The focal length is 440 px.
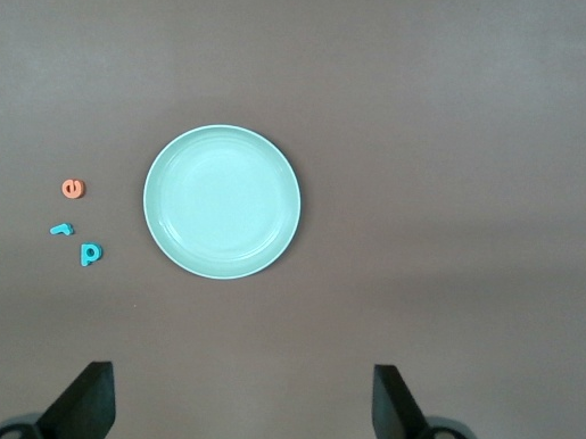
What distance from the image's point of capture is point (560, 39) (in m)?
0.551

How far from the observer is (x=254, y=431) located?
653 mm

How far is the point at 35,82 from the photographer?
0.544 m

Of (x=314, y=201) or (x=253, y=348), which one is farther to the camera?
(x=253, y=348)

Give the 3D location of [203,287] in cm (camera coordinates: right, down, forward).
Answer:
(-12.4, 9.4, 60.6)

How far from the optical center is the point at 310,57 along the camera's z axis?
0.547 meters

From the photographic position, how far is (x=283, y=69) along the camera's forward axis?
550 mm

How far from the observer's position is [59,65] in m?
0.540

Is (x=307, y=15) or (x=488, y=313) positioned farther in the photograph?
(x=488, y=313)

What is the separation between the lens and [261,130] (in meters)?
0.564

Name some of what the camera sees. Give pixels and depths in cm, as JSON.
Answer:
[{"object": "pale green plate", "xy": [223, 201], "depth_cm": 57.7}]

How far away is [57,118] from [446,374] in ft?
2.095

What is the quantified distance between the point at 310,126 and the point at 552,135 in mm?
314

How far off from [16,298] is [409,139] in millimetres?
581

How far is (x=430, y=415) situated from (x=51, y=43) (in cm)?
72.5

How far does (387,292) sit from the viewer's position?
613 mm

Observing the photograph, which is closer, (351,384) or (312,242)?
(312,242)

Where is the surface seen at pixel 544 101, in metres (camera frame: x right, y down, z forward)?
(0.320, -0.150, 0.566)
